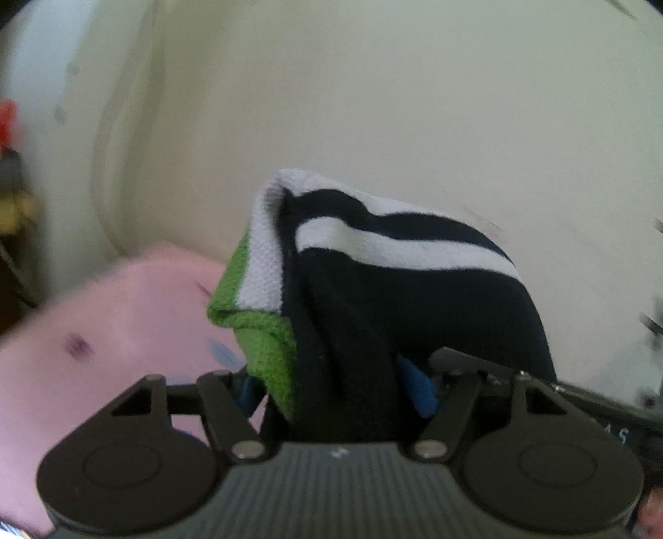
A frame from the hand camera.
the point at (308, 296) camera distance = 11.1 centimeters
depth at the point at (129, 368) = 21.9 centimeters
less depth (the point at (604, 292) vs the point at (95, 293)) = the point at (95, 293)
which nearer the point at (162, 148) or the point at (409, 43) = the point at (409, 43)
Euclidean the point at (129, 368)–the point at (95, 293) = 11.8 centimeters
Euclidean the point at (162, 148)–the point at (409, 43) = 40.0 centimeters
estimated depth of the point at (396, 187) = 38.7 centimeters
